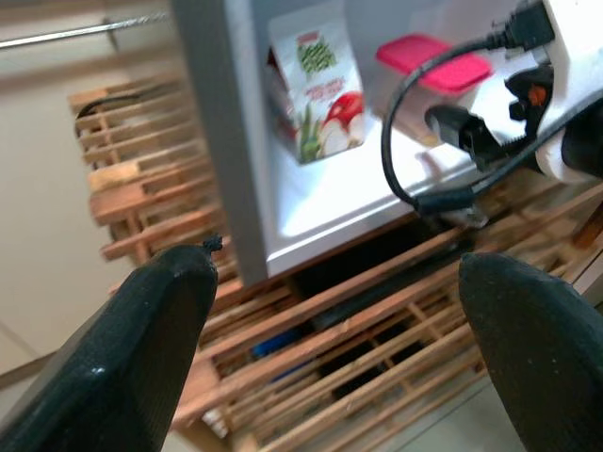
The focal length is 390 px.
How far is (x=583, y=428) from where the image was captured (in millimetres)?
60

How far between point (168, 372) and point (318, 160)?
288mm

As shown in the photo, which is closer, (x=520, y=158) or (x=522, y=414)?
(x=522, y=414)

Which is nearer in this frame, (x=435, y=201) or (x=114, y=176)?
(x=435, y=201)

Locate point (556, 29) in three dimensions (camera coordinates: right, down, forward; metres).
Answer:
(0.124, -0.097, 0.188)

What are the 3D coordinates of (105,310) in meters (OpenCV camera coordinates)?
(-0.035, 0.015, 0.066)

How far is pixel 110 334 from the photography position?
0.060 metres

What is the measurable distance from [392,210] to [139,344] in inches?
11.03

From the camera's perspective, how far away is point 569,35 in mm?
187

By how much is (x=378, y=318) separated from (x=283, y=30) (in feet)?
0.751

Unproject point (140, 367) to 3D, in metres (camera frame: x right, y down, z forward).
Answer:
(-0.027, 0.023, 0.062)

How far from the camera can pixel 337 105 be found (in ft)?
1.050

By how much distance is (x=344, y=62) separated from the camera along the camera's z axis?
311mm

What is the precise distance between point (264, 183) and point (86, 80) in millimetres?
446

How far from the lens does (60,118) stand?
547mm

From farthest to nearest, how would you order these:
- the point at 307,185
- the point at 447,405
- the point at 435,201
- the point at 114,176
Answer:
the point at 447,405 > the point at 114,176 > the point at 307,185 > the point at 435,201

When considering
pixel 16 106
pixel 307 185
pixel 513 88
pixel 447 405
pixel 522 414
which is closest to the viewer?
pixel 522 414

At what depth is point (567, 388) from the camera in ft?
0.206

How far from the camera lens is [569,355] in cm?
6.2

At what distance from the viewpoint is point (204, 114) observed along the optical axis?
0.603ft

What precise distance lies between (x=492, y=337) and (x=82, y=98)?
0.600 m

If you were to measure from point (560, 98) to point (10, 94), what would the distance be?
24.22 inches
